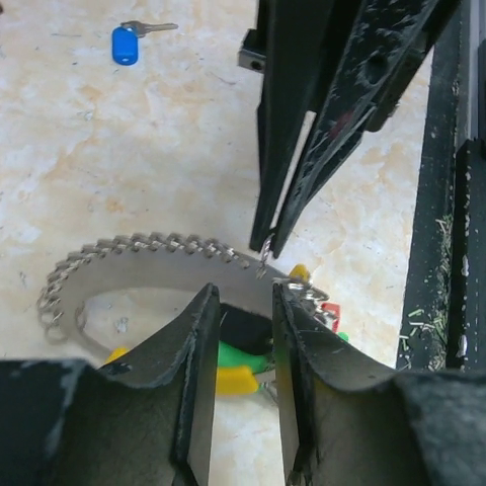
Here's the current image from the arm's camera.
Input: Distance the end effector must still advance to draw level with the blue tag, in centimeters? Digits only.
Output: 27.9
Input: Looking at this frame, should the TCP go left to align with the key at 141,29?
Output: Yes.
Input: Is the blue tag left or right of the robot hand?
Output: left
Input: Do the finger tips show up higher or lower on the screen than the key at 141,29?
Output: Lower.
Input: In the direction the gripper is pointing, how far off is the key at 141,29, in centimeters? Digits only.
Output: 30.4
